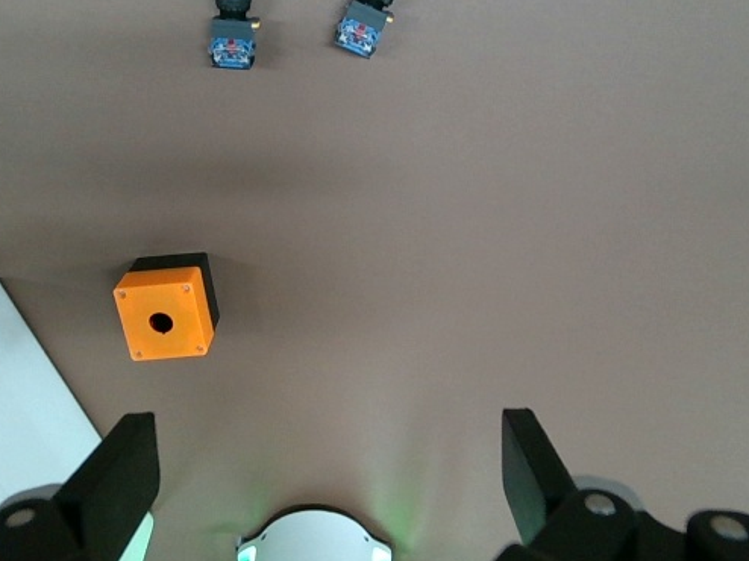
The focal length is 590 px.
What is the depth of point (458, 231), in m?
0.578
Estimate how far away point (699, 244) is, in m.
0.592
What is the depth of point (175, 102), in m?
0.523
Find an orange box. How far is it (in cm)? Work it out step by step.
Pixel: (164, 294)
Endpoints: (162, 257), (171, 357)
Apparent size = sqrt((171 - 162)**2 + (357 - 257)**2) = 100 px
True size ~ 9.5 cm
Depth = focal length * true size / apparent size = 590 * 9.5 / 100 = 56.0 cm
